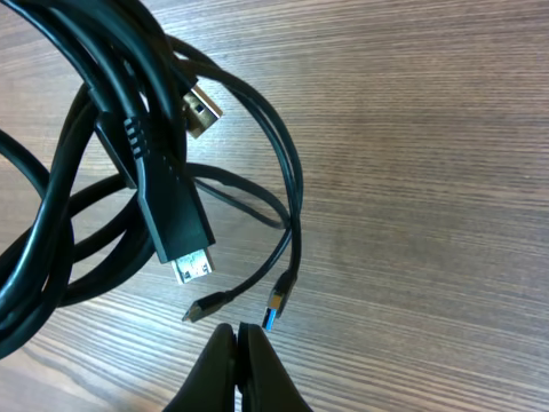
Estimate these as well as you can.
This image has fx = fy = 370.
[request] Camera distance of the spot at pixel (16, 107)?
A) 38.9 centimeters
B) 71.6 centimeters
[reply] A
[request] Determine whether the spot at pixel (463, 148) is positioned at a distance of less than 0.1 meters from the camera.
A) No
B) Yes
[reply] A
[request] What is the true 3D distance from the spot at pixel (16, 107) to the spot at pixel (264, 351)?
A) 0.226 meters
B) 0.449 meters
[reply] B
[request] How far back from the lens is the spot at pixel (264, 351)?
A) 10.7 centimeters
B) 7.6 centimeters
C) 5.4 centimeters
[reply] B
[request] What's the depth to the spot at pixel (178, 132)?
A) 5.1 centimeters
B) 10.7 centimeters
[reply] B
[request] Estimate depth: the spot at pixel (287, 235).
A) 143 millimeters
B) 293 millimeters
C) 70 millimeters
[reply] B
